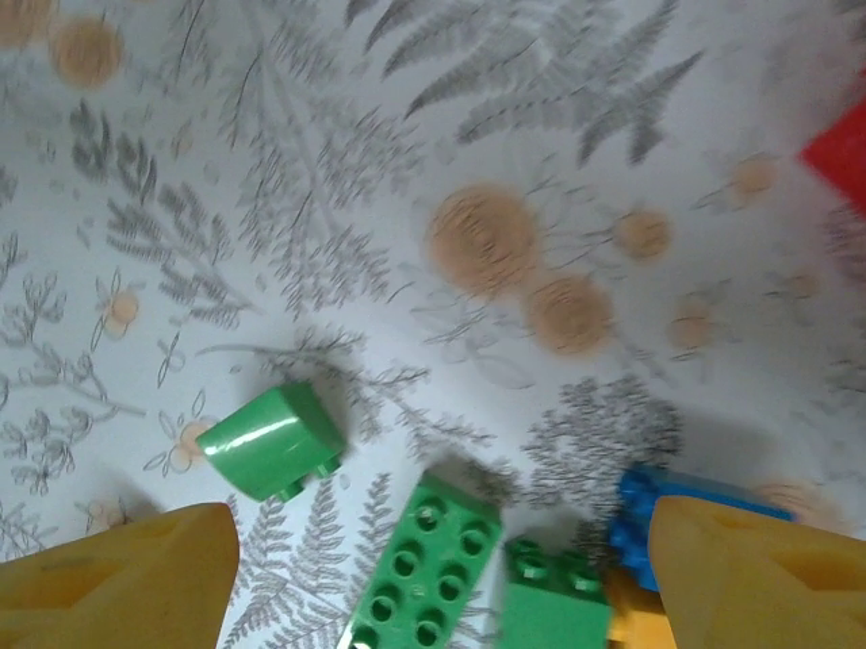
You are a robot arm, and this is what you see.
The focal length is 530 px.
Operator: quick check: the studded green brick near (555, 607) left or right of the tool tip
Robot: Right.
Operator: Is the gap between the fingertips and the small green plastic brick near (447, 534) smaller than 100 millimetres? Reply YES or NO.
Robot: YES.
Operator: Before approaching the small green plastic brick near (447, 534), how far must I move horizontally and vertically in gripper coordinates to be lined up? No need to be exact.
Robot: 3 millimetres right, 62 millimetres down.
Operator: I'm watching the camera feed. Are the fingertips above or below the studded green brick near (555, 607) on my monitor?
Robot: Above.
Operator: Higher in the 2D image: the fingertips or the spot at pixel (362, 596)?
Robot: The fingertips.
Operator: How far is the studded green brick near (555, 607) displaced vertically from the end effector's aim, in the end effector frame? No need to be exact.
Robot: 69 millimetres down.
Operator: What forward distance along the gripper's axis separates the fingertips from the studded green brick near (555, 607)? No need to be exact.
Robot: 35 millimetres.
